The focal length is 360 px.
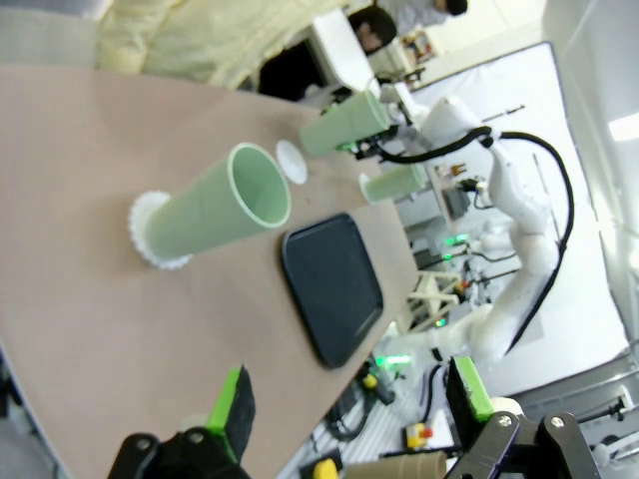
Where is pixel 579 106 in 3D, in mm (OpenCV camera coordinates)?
(2833, -1514, 3035)

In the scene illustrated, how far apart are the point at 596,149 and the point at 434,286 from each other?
2.748 m

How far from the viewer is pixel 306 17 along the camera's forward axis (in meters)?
0.686

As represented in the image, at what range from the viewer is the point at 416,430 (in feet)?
3.642

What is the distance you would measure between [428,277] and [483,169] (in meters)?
1.270

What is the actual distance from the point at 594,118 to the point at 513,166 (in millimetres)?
3402

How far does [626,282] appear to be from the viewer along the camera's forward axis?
3016 mm

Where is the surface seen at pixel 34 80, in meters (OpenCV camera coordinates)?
(-0.328, -0.190, 0.293)

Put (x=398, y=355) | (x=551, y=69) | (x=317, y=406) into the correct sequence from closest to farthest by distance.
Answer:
1. (x=317, y=406)
2. (x=398, y=355)
3. (x=551, y=69)

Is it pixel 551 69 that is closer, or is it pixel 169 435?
pixel 169 435

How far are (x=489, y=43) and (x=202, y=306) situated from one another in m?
4.167

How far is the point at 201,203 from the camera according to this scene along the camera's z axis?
0.332 metres

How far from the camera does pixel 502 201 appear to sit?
0.757 meters

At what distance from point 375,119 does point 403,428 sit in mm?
1012

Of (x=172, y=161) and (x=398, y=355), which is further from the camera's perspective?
(x=398, y=355)

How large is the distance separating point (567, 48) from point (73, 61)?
163.55 inches

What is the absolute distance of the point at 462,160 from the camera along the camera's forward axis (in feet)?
9.570

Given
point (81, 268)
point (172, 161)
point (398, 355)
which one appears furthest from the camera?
point (398, 355)

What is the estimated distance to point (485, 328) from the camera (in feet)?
3.182

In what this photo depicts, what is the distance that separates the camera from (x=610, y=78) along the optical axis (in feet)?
7.471

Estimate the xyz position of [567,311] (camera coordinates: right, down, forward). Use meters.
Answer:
(2.417, 0.649, 2.932)

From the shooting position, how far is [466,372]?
110 millimetres

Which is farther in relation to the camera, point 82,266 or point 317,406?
point 317,406
